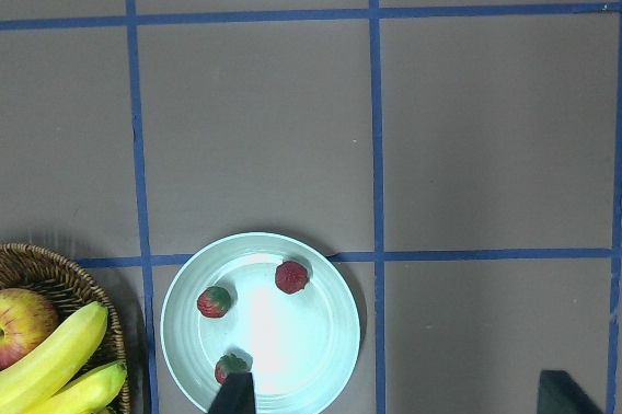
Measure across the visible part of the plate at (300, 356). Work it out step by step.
Actual size ≈ 19.9 cm
Opposite edges: (166, 297), (356, 361)
Apparent size = √((356 − 166)² + (361 − 297)²) = 200 px
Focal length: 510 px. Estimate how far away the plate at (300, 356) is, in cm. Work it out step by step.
Distance = focal length × actual size ÷ apparent size = 510 × 19.9 ÷ 200 = 50.7 cm
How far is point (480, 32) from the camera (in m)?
0.495
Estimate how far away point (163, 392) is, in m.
0.537
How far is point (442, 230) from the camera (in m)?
0.515
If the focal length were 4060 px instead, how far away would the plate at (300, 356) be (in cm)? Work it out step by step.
Distance = focal length × actual size ÷ apparent size = 4060 × 19.9 ÷ 200 = 404.0 cm
